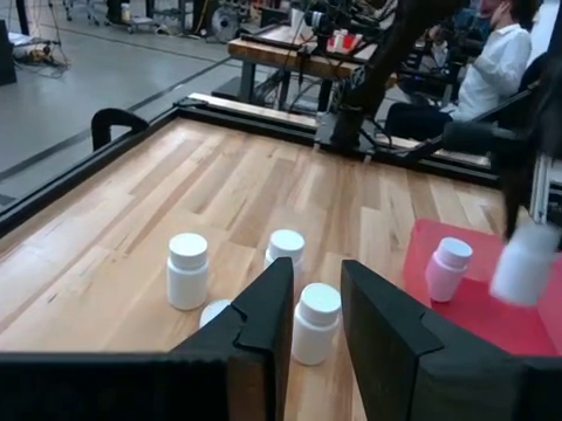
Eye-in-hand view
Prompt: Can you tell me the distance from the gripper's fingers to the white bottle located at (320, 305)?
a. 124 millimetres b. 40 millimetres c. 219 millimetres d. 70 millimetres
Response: c

